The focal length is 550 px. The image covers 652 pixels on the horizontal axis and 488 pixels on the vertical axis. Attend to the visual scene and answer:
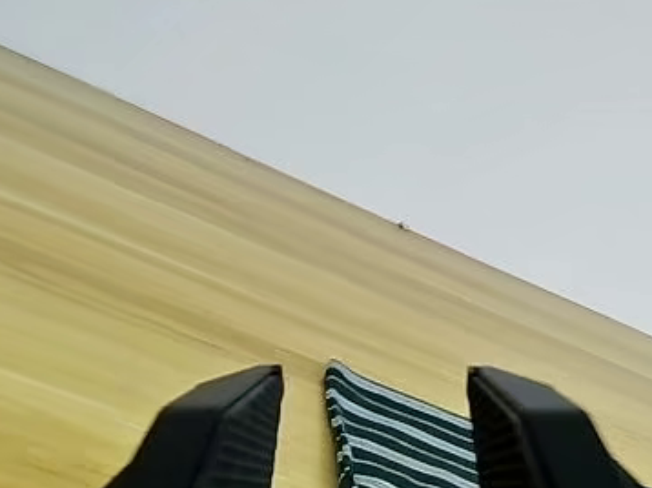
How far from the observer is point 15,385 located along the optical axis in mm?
255

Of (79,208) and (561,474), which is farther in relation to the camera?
(79,208)

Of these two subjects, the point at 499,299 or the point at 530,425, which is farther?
the point at 499,299

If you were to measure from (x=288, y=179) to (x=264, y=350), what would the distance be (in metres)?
0.46

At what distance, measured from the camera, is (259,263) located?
1.639 ft

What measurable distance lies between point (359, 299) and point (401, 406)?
16.8cm

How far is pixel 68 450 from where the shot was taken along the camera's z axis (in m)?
0.23

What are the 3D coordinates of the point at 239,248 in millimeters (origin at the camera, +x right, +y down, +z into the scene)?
(-79, 5, 513)

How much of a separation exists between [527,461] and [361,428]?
0.28 meters

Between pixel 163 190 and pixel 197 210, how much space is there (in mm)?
39

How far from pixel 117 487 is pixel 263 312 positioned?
0.36 metres

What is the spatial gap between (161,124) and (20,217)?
0.40 metres

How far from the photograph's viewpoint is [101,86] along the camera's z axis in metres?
0.83

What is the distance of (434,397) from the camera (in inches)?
15.92

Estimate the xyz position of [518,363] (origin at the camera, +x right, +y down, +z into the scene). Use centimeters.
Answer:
(19.3, 11.9, 53.2)

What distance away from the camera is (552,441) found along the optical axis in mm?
64

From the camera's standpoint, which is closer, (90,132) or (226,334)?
(226,334)

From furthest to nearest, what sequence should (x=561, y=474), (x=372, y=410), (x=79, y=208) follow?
(x=79, y=208) → (x=372, y=410) → (x=561, y=474)

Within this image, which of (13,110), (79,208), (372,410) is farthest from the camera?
(13,110)

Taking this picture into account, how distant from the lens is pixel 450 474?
1.031 ft

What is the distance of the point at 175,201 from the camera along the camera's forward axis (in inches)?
21.70

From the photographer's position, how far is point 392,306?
533 millimetres

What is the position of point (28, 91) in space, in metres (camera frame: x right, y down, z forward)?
(-0.323, -0.161, 0.653)
